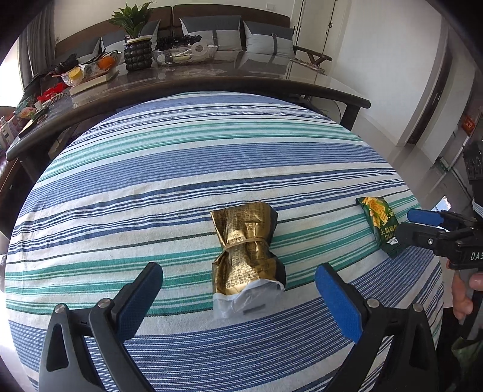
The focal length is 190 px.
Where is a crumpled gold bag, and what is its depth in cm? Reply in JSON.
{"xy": [247, 256], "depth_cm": 11.6}
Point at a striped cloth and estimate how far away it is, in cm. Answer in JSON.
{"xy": [211, 157], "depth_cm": 21.2}
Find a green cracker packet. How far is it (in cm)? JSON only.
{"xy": [381, 224], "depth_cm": 16.4}
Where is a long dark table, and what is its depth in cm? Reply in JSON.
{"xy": [241, 78], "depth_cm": 36.7}
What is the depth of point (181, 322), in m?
0.107
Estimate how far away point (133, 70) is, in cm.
43.2
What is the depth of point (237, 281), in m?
0.106
